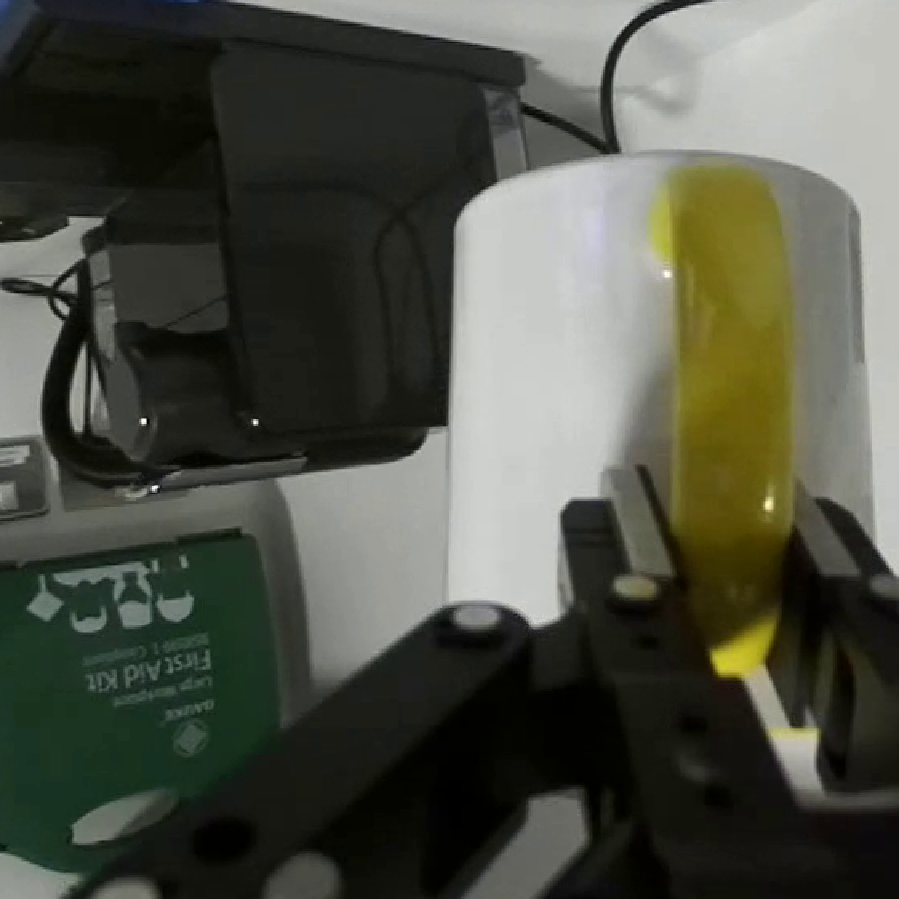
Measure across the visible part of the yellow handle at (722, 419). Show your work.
Real size ~ 1.6 cm
Opposite edges: (674, 422), (792, 415)
Apparent size = sqrt((792 - 674)**2 + (422 - 415)**2) = 118 px
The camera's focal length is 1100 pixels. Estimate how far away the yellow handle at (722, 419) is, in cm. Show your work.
Depth = focal length * real size / apparent size = 1100 * 1.6 / 118 = 14.9 cm
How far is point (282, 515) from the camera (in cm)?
135.8
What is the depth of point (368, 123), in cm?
65.7
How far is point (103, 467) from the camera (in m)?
1.083
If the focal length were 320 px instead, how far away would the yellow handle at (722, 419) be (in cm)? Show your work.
Depth = focal length * real size / apparent size = 320 * 1.6 / 118 = 4.3 cm
